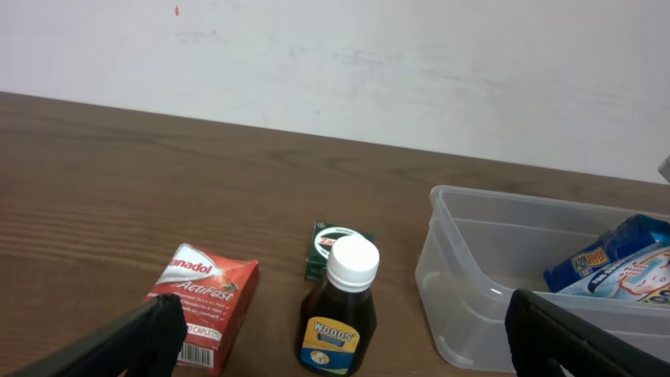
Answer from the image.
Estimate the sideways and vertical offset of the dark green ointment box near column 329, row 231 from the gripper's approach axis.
0.9 centimetres to the left, then 11.8 centimetres down
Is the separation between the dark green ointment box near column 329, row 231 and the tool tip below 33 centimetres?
yes
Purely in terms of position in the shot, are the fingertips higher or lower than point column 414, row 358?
higher
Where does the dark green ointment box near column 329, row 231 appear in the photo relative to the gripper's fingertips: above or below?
above
